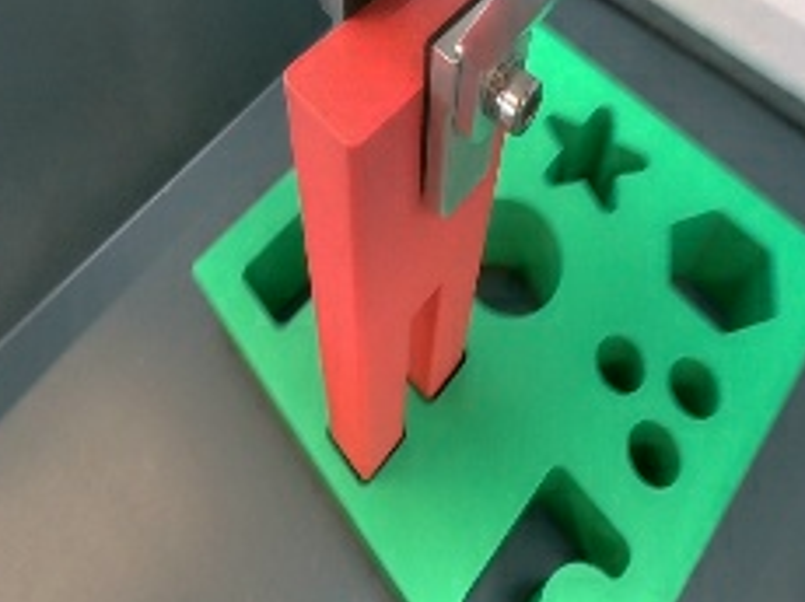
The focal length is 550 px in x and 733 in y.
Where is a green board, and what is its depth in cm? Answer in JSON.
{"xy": [645, 320], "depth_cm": 25.4}
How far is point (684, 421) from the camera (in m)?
0.234
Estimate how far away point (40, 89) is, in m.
0.298
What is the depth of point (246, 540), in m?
0.271
